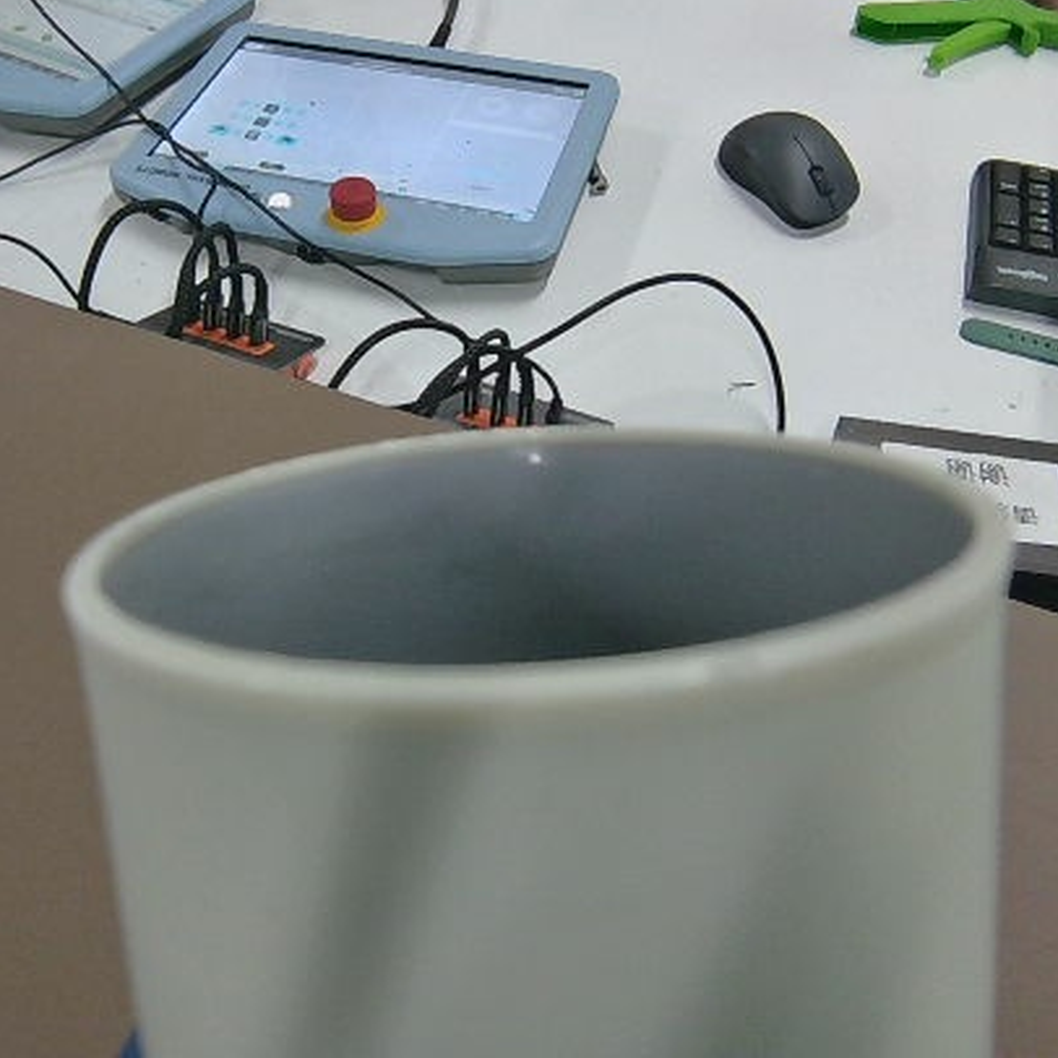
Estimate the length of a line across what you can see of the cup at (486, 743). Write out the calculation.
True size ≈ 7.7 cm
Edge pixels: (95, 743), (999, 743)
Size in the image = 999 − 95 = 904 px
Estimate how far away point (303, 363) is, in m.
0.661
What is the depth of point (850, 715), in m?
0.089
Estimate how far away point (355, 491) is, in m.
0.144
